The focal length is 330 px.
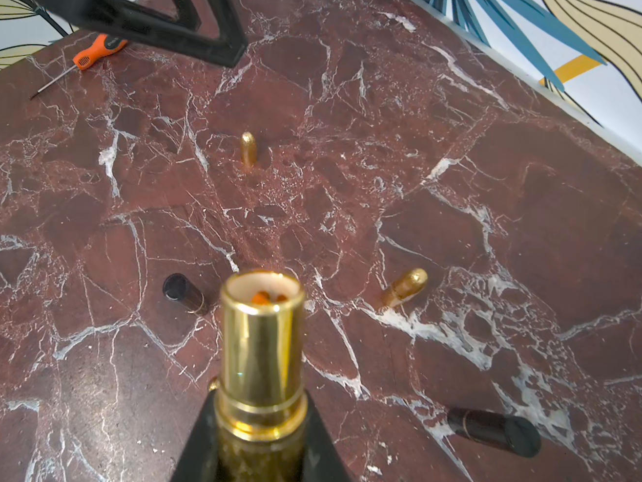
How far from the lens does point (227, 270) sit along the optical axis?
31.9cm

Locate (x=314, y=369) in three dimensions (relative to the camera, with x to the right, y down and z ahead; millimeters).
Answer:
(-9, 105, 302)

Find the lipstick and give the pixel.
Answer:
(261, 335)

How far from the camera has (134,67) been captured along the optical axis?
393 mm

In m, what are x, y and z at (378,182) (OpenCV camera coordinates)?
(0.058, -0.060, 0.373)

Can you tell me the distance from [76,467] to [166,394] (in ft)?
0.283

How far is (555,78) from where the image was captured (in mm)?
455

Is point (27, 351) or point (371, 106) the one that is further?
point (371, 106)

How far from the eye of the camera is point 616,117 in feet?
1.438

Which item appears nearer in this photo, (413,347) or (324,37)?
(413,347)

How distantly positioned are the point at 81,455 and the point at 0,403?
0.301 feet

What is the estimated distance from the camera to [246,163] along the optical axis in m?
0.359

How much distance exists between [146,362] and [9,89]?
40.1 cm

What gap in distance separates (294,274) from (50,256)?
25.7 centimetres

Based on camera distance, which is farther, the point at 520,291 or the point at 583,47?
the point at 583,47

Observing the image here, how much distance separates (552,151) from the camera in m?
0.410

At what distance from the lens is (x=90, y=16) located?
98 millimetres

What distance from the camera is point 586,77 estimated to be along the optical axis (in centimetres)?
43.4
